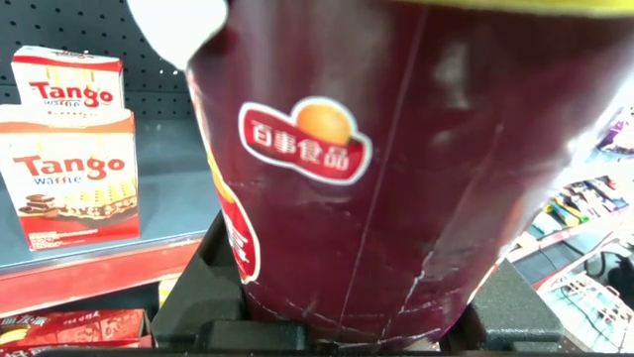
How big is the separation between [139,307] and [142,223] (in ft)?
0.97

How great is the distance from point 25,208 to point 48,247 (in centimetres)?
5.1

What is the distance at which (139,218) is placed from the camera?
0.37 metres

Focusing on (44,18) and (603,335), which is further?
(603,335)

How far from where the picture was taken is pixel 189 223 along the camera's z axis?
379mm

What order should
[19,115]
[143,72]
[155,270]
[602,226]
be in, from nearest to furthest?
[19,115] → [155,270] → [143,72] → [602,226]

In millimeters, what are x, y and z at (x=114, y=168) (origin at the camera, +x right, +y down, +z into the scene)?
(-182, -10, 299)

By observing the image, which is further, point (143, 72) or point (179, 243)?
point (143, 72)

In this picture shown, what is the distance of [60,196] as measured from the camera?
0.29m

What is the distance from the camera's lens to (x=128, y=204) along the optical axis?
32.6cm

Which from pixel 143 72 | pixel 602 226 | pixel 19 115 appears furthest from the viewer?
pixel 602 226

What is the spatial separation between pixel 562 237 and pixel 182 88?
144.8cm

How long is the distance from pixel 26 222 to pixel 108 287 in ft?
0.31

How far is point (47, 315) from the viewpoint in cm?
52.3

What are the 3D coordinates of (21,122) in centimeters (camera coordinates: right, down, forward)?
(-22.8, -4.4, 25.5)

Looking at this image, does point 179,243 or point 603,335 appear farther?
point 603,335

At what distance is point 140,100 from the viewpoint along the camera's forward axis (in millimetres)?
498

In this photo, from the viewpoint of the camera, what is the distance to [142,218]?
14.58 inches

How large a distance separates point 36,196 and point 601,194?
2021 mm

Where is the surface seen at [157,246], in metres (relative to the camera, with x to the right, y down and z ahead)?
(-0.166, 0.072, 0.347)

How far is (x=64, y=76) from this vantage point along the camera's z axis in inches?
14.34

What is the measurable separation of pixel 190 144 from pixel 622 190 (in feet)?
6.81

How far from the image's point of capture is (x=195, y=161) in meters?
0.47
